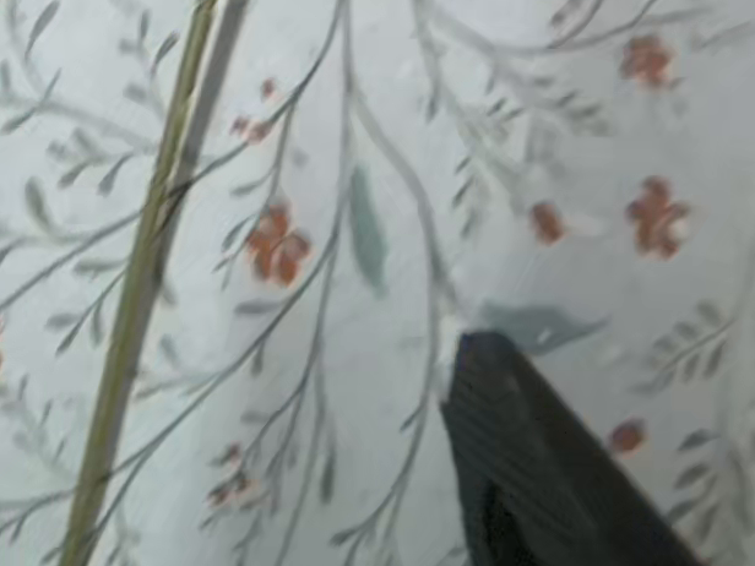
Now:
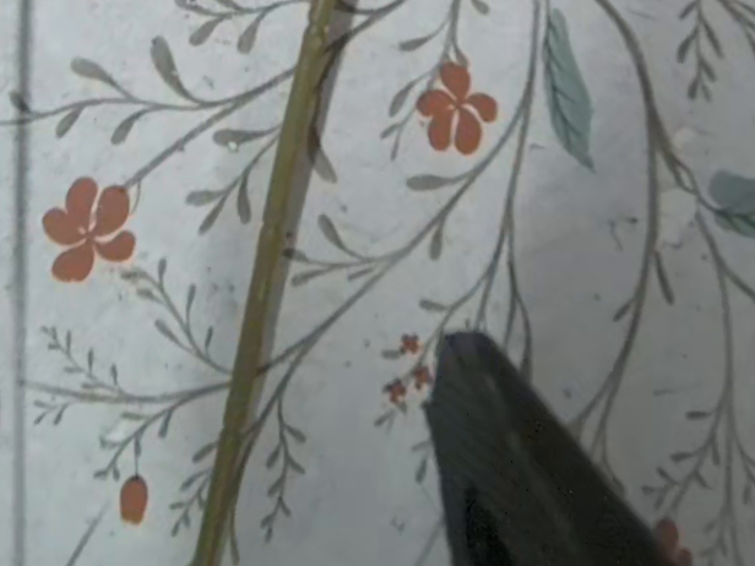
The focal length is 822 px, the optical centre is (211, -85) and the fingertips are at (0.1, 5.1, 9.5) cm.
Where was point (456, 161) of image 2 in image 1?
[275, 290]
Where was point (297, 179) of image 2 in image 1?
[142, 305]
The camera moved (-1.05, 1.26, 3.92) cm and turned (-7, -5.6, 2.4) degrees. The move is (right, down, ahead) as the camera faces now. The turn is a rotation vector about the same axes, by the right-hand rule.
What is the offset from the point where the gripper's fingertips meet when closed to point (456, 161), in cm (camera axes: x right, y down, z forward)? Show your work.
In image 1: (275, 290)
Lens distortion: small
Without the rotation = (275, 290) rotated by (7, 5.6, -2.4) degrees = (365, 174)
Disparity in x = 365 - 456 = -91 px
Pixels from centre = 365 - 211 = 154 px
Depth = (focal length * move right - pixels from centre * move ahead) / disparity = (822 * (-1.05) - 154 * 3.92) / (-91) = (-863.1 - 603.68) / (-91) = -1466.78 / (-91) = 16.1 cm
Right of the camera: about 4.8 cm
Down from the camera: about 4.5 cm
From the fingertips = (right, down, depth) - fingertips = (4.8, 4.5, 16.1) - (0.1, 5.1, 9.5) = (4.7, -0.6, 6.6) cm
Between the fingers? no
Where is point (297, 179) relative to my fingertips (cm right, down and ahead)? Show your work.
In image 1: (142, 305)
Lens distortion: small
Without the rotation = (142, 305) rotated by (7, 5.6, -2.4) degrees = (237, 188)
Disparity in x = 237 - 297 = -60 px
Pixels from centre = 237 - 211 = 26 px
Depth = (focal length * move right - pixels from centre * move ahead) / disparity = (822 * (-1.05) - 26 * 3.92) / (-60) = (-863.1 - 101.92) / (-60) = -965.02 / (-60) = 16.1 cm
Right of the camera: about 1.7 cm
Down from the camera: about 4.8 cm
From the fingertips = (right, down, depth) - fingertips = (1.7, 4.8, 16.1) - (0.1, 5.1, 9.5) = (1.6, -0.3, 6.6) cm
Between the fingers? no
